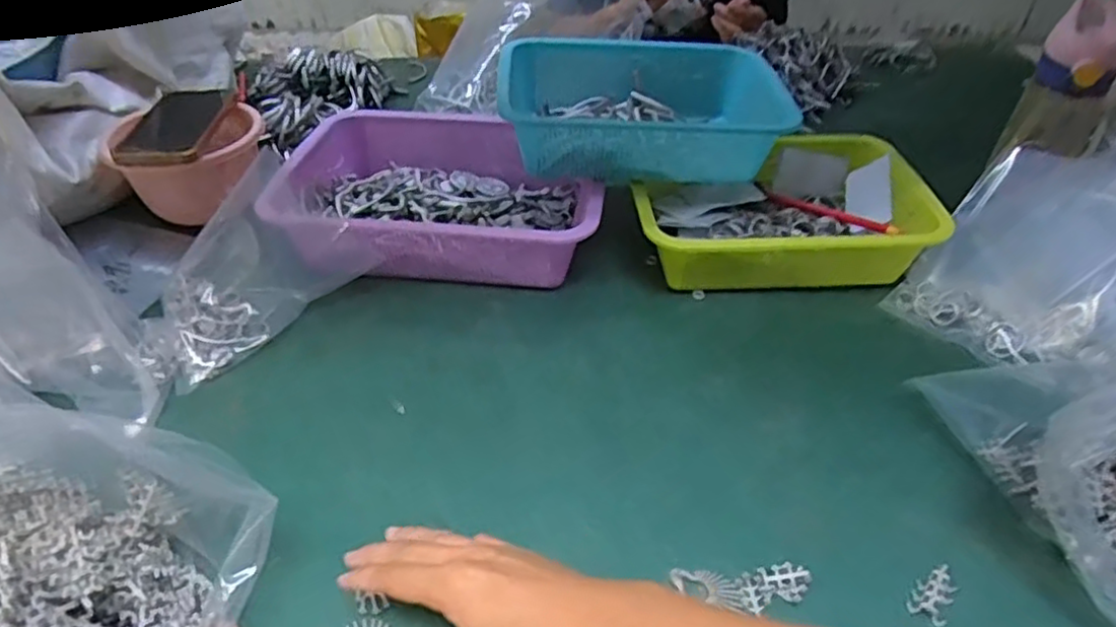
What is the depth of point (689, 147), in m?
0.656
